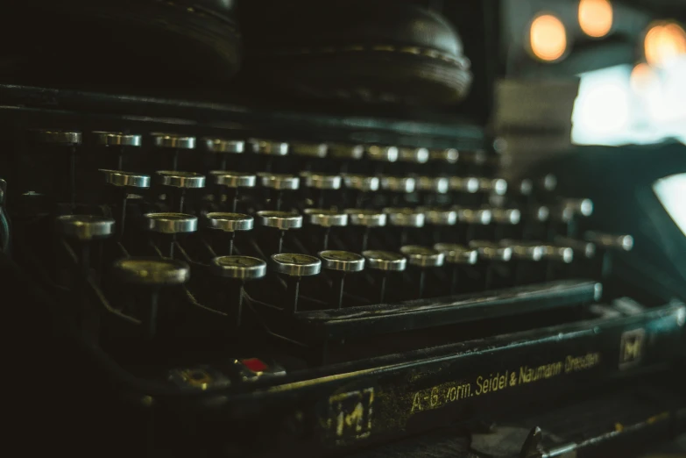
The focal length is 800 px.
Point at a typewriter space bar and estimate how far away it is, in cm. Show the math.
Position in the image: (446, 309)
Edge pixels: (299, 327), (601, 290)
Span in the image = sqrt((601 - 299)**2 + (327 - 290)**2) = 304 px
True span ~ 10.8 cm
Distance = focal length * true span / span in the image = 800 * 10.8 / 304 = 28.4 cm
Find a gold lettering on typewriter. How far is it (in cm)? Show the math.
Position in the image: (499, 381)
Edge pixels: (412, 402), (599, 358)
Span in the image = sqrt((599 - 412)**2 + (402 - 358)**2) = 192 px
True span ~ 6.5 cm
Distance = focal length * true span / span in the image = 800 * 6.5 / 192 = 27.1 cm
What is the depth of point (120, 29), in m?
0.275
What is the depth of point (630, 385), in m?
0.350
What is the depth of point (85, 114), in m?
0.297
